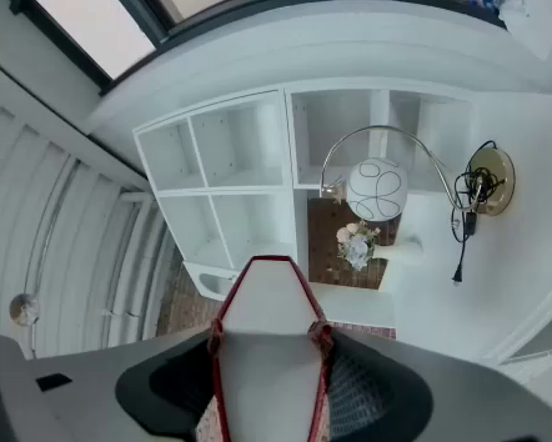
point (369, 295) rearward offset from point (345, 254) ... 21.7cm
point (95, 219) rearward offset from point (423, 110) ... 79.3cm
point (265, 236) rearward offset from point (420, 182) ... 58.2cm
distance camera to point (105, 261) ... 139.0cm
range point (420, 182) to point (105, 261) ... 230.4cm
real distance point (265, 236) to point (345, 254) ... 48.3cm
